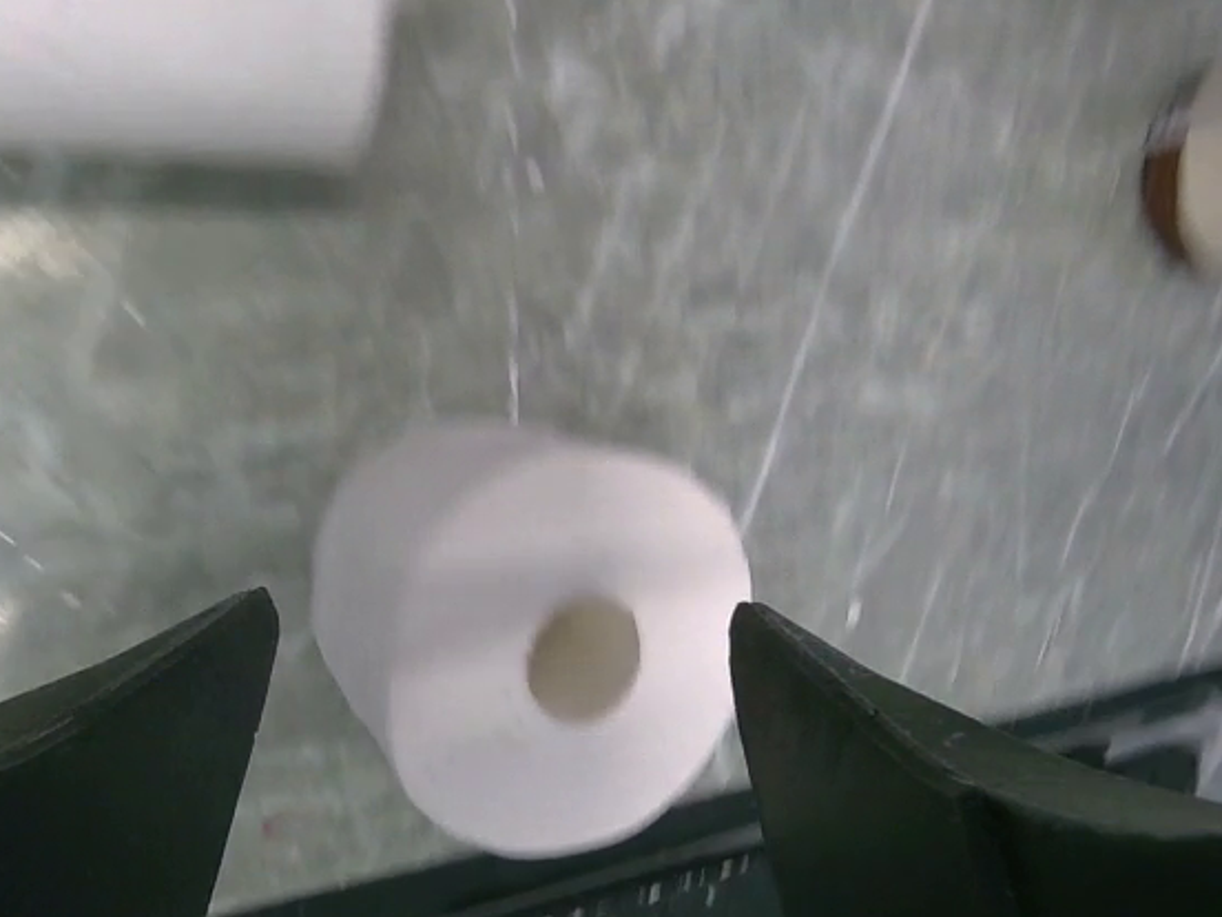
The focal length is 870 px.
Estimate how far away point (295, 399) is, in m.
0.285
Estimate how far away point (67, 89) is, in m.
0.179
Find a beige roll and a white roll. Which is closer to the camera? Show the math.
Beige roll: at (1192, 178), depth ≈ 42.8 cm
White roll: at (527, 592), depth ≈ 21.8 cm
Depths: 21.8 < 42.8
Closer: white roll
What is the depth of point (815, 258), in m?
0.367
